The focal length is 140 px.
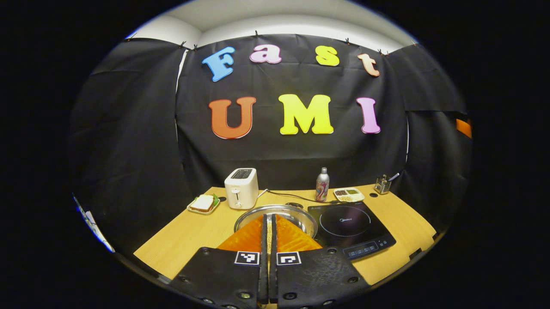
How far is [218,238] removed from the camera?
1.204 feet

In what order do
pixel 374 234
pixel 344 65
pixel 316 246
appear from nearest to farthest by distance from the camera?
pixel 316 246 → pixel 374 234 → pixel 344 65

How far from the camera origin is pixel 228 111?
0.806 meters

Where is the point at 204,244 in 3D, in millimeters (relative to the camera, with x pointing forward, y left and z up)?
(322, 233, -334)

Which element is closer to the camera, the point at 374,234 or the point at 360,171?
the point at 374,234

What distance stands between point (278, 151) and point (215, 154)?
1.328 feet

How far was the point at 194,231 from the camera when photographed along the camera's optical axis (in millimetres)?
380

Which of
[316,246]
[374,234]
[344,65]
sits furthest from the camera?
[344,65]

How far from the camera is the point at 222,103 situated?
79.3 cm

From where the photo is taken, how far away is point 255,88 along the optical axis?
78.8cm

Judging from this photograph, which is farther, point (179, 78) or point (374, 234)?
point (179, 78)

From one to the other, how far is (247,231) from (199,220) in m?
0.503

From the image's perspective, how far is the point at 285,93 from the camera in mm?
795

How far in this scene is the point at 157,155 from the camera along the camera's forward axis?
24.29 inches

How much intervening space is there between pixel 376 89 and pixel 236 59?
1.071 m

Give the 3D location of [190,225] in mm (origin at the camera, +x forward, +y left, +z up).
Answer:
(407, 334, -314)

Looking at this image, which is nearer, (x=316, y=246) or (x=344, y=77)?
(x=316, y=246)

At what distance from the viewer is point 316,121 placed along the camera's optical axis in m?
0.815

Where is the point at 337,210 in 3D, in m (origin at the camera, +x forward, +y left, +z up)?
(0.454, -0.246, -0.234)

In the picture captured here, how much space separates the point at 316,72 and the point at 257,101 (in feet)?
1.597

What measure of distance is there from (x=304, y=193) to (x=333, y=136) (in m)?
0.443

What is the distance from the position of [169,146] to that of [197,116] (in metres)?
0.298

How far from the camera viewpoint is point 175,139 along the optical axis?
738mm
